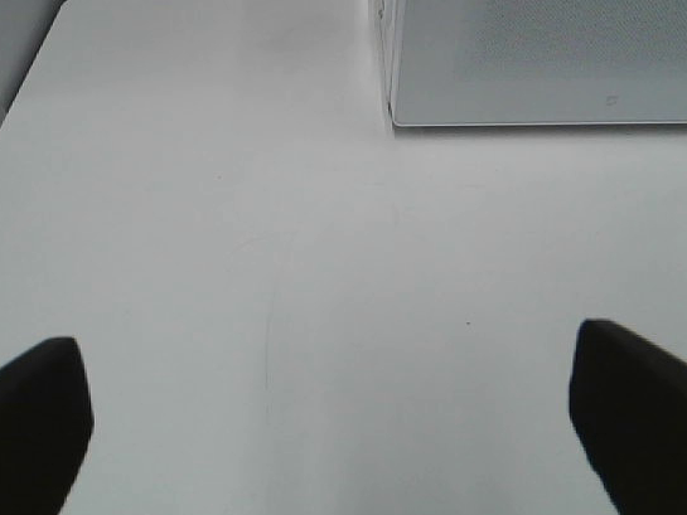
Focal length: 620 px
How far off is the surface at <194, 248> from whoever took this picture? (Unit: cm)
roughly 45.1cm
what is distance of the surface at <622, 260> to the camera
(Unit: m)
roughly 0.447m
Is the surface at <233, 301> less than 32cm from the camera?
no
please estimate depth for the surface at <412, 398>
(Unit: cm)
roughly 37.9cm
